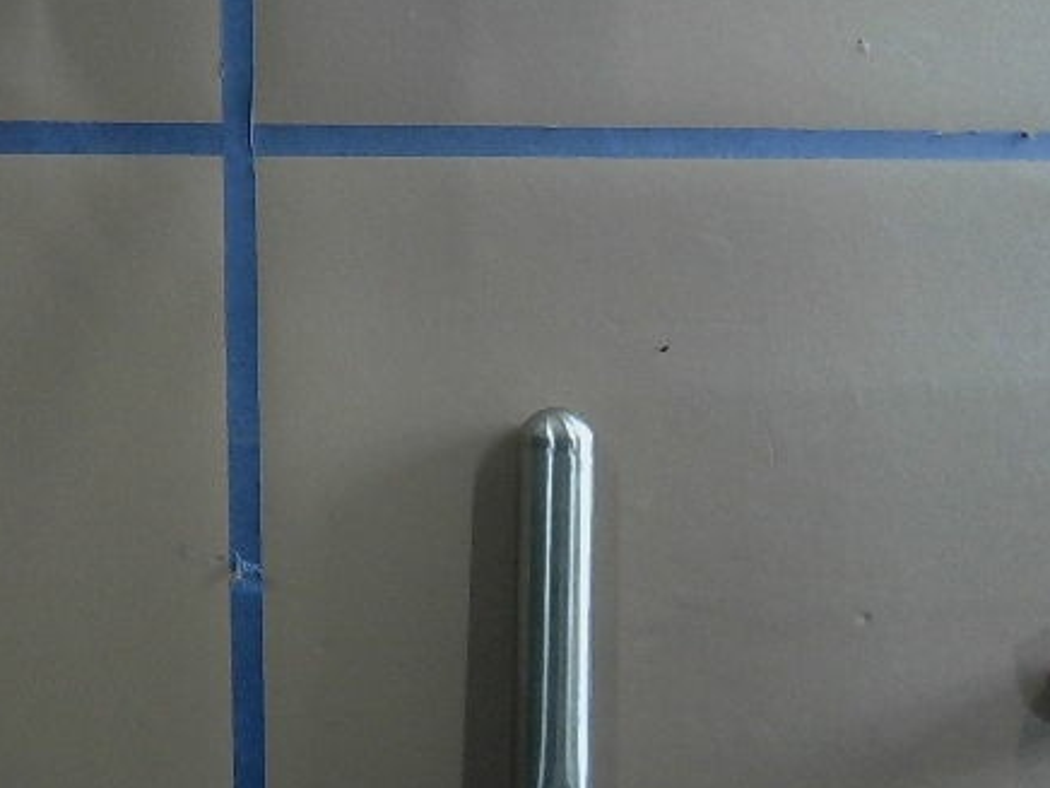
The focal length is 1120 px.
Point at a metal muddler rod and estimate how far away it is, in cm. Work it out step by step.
Location: (555, 439)
Edges: (524, 660), (589, 660)
Apparent size = 589 - 524 = 65 px
Physical size ~ 2.0 cm
Depth = focal length * physical size / apparent size = 1120 * 2.0 / 65 = 34.5 cm
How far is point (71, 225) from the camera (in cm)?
33.8
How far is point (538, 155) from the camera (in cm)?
35.7
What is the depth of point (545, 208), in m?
0.358
